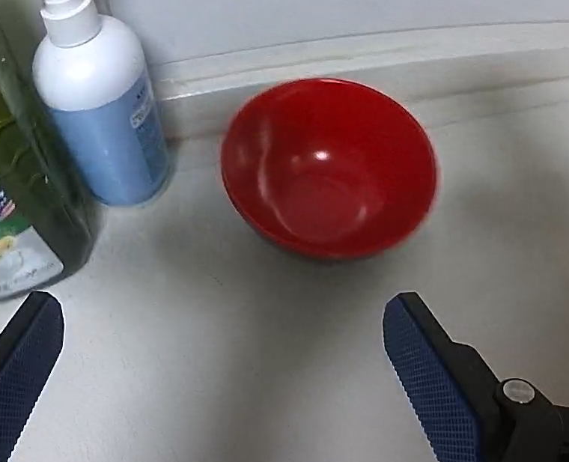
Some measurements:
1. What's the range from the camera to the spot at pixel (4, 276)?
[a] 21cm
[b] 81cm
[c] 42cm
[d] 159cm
a
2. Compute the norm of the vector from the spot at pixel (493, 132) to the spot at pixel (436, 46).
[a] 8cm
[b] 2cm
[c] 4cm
a
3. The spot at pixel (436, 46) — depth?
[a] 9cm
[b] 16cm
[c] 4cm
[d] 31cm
d
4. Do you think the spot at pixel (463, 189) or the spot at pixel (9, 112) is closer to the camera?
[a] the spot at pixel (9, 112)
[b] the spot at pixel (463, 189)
a
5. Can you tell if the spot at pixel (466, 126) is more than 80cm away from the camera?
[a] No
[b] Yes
a
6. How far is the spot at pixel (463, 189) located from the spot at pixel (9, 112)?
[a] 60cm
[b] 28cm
b
